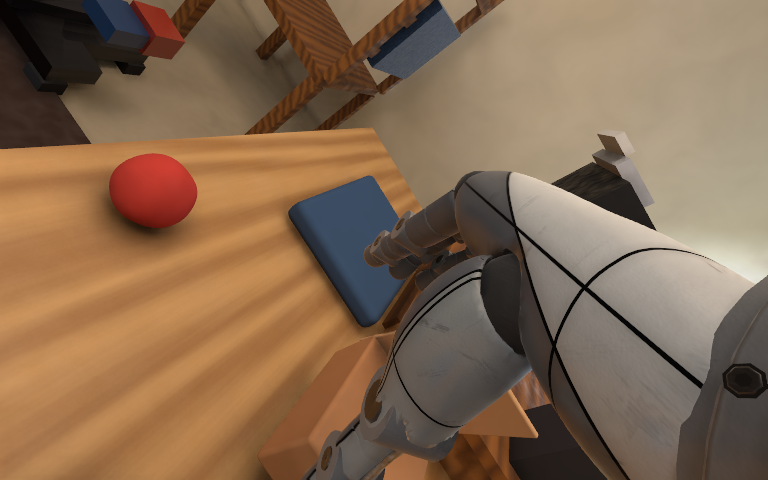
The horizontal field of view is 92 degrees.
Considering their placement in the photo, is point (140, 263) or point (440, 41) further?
point (440, 41)

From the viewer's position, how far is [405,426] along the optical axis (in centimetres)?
10.0

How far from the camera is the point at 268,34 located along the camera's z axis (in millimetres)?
2448

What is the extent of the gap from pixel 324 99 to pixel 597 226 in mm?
2593

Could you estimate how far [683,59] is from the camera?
1.814 meters

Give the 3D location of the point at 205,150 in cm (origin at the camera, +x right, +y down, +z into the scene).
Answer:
(-21.3, -10.7, 44.2)

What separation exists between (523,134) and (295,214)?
196.6cm

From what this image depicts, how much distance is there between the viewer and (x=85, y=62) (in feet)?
3.768

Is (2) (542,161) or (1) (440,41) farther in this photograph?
(2) (542,161)

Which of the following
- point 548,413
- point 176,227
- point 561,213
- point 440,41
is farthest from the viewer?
point 440,41

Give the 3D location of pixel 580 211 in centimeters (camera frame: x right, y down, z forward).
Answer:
(4.4, -0.6, 8.3)

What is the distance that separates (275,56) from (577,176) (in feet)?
7.161

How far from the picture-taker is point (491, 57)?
207.5 centimetres

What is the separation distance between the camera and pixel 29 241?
0.261 m

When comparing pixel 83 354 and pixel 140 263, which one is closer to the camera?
pixel 83 354

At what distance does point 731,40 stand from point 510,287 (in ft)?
8.169

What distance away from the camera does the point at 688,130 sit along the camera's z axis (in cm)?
188.9

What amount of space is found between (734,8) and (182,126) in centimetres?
250.9

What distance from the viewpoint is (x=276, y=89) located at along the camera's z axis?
2.290 m

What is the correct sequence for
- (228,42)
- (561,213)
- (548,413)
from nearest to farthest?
(561,213) < (548,413) < (228,42)

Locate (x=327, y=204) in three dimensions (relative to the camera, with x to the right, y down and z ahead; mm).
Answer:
(-83, -52, 542)

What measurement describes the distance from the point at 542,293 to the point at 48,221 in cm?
34.7

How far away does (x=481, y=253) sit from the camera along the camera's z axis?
105 mm
